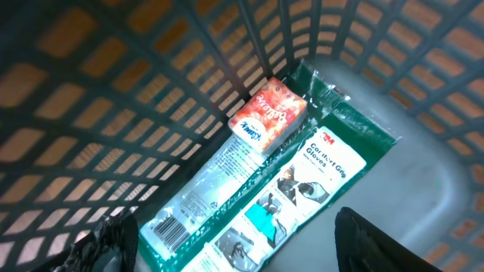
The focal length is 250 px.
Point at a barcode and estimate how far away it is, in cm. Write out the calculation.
Location: (170, 230)
Opposite edges: (162, 221), (181, 244)
Apparent span = √((181 - 162)² + (244 - 221)²) = 30 px
True span ≈ 3.4 cm
Depth = focal length × true span / apparent span = 250 × 3.4 / 30 = 28.3 cm
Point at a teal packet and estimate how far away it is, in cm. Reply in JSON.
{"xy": [338, 143], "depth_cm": 26.2}
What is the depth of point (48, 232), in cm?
21.3
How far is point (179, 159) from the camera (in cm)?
27.7
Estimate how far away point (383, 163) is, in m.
0.26
